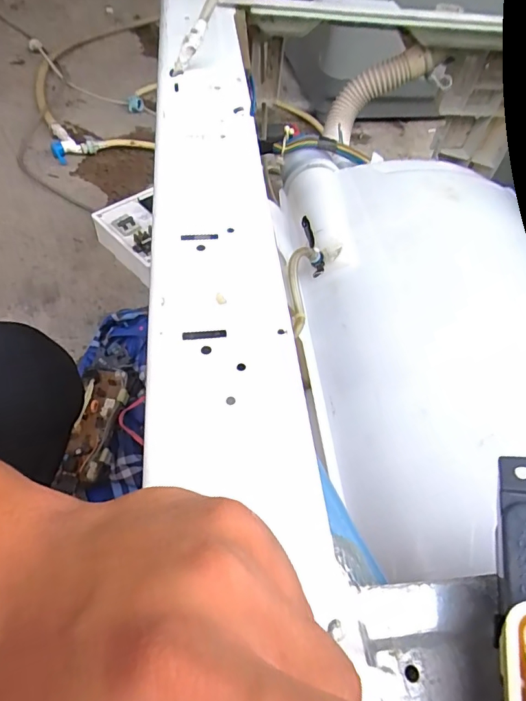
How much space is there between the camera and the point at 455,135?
756 mm

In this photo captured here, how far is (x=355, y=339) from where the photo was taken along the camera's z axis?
1.226ft

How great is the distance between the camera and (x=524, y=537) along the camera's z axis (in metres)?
0.151

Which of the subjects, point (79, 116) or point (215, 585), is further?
point (79, 116)

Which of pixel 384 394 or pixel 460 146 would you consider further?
pixel 460 146

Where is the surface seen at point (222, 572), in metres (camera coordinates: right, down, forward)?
(-0.010, 0.054, 0.112)

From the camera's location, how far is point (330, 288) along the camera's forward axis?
41.3cm

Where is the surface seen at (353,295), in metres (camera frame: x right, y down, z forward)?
(0.078, -0.047, 0.396)

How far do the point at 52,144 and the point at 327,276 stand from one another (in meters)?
1.075

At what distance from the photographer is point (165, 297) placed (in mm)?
241

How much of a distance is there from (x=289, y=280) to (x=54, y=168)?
3.325 ft

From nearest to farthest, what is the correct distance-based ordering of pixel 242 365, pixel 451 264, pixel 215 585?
pixel 215 585 → pixel 242 365 → pixel 451 264

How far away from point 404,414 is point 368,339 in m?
0.072

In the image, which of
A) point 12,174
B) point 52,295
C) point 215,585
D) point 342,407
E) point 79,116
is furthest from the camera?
point 79,116

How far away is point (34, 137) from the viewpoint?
1.171 metres

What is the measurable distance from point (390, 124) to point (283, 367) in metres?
1.579

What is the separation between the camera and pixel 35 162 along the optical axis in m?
1.136

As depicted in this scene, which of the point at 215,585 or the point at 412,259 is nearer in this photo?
the point at 215,585

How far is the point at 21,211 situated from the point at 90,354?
0.452 meters

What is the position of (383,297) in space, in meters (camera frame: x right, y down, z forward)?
(0.100, -0.044, 0.384)

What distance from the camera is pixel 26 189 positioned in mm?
1078

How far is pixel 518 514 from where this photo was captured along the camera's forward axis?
156 millimetres

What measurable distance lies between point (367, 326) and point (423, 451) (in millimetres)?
113
